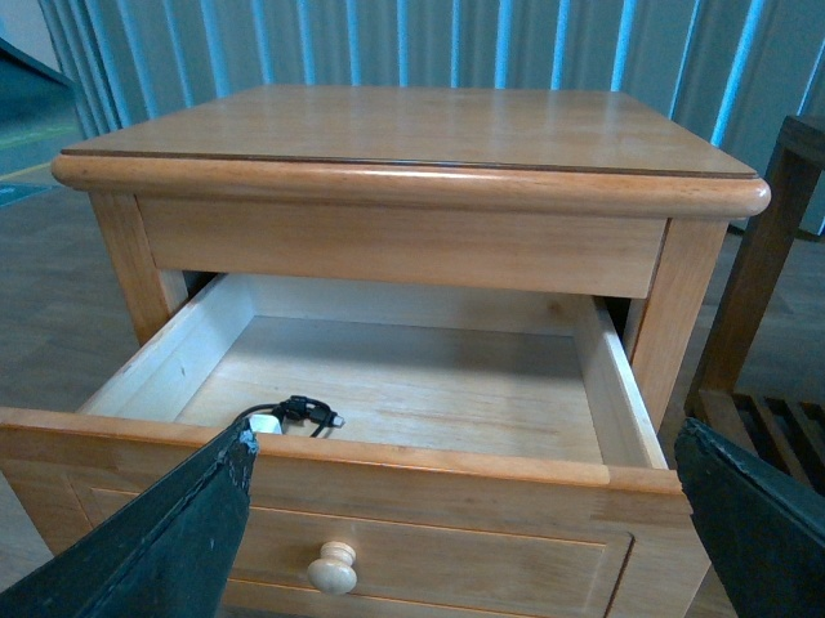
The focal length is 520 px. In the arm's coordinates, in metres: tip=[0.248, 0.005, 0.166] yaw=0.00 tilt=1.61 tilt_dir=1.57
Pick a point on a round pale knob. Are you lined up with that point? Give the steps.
Round pale knob: at (330, 573)
Spot straight below the gripper: below the picture
Error right in the picture: about -0.052 m
Error up in the picture: about 0.088 m
Picture right, in the arm's axes = (cos(yaw), sin(yaw)) = (cos(0.00), sin(0.00)) = (1.000, 0.000)
Picture up, in the arm's axes = (-sin(yaw), cos(yaw)) = (0.000, 1.000)
Move = error right * picture right + error up * picture up = -0.052 * (1.000, 0.000) + 0.088 * (0.000, 1.000) = (-0.052, 0.088) m
New position = tip + move = (0.248, 0.005) + (-0.052, 0.088) = (0.196, 0.093) m
Distance to move = sqrt((-0.052)^2 + 0.088^2) = 0.102 m
Lined up (within 0.02 m)? 0.102 >= 0.02, so no
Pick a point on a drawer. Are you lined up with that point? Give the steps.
Drawer: at (494, 479)
Spot straight below the gripper: below the picture
Error right in the picture: about 0.027 m
Error up in the picture: about 0.093 m
Picture right, in the arm's axes = (cos(yaw), sin(yaw)) = (cos(0.00), sin(0.00)) = (1.000, 0.000)
Picture up, in the arm's axes = (-sin(yaw), cos(yaw)) = (0.000, 1.000)
Move = error right * picture right + error up * picture up = 0.027 * (1.000, 0.000) + 0.093 * (0.000, 1.000) = (0.027, 0.093) m
New position = tip + move = (0.248, 0.005) + (0.027, 0.093) = (0.275, 0.098) m
Distance to move = sqrt(0.027^2 + 0.093^2) = 0.097 m
Lined up (within 0.02 m)? 0.097 >= 0.02, so no
